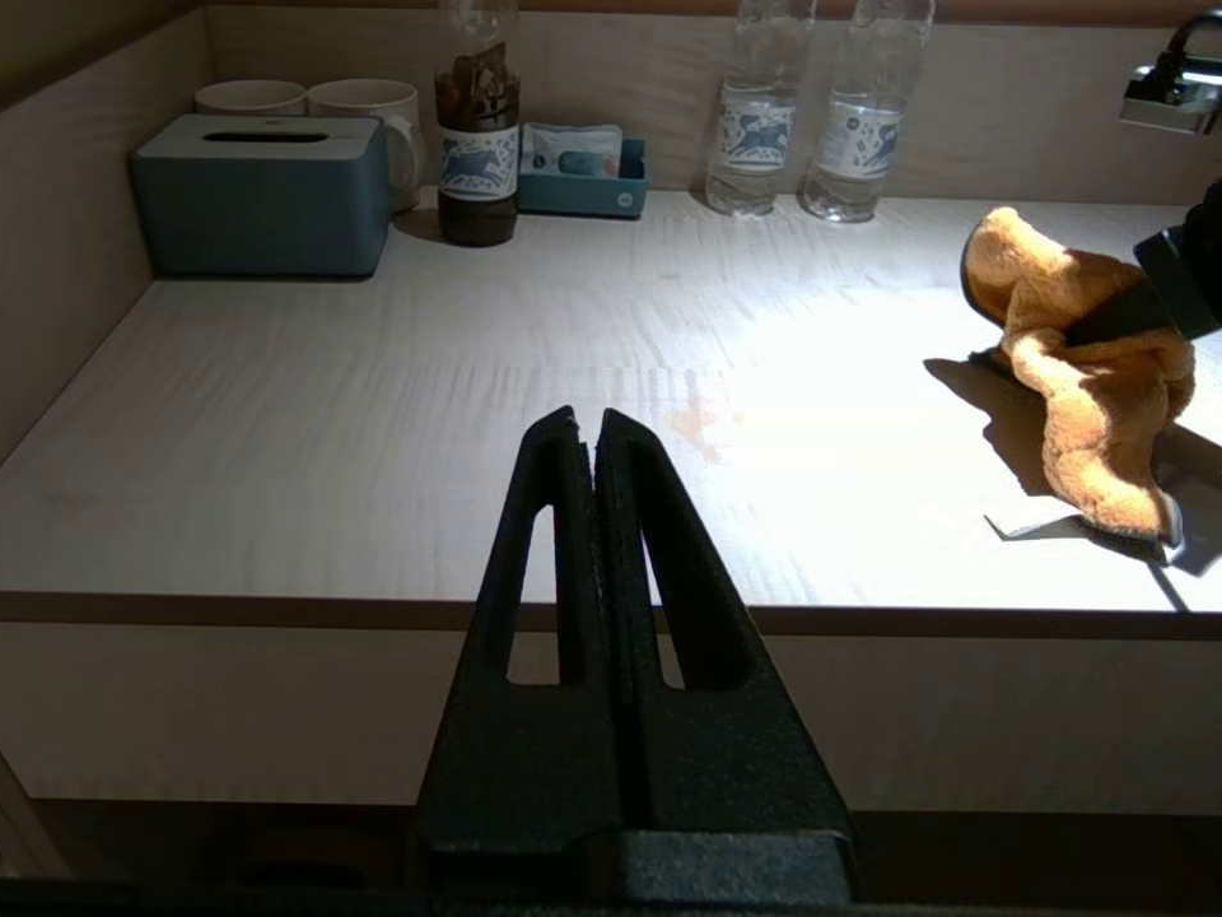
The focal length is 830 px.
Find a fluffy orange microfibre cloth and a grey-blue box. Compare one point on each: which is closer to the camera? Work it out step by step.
Fluffy orange microfibre cloth: at (1113, 383), depth ≈ 40.9 cm
Grey-blue box: at (264, 201), depth ≈ 56.9 cm
Comparison: 40.9 < 56.9
Closer to the camera: fluffy orange microfibre cloth
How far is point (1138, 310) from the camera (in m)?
0.413
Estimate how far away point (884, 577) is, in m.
0.380
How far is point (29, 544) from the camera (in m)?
0.390
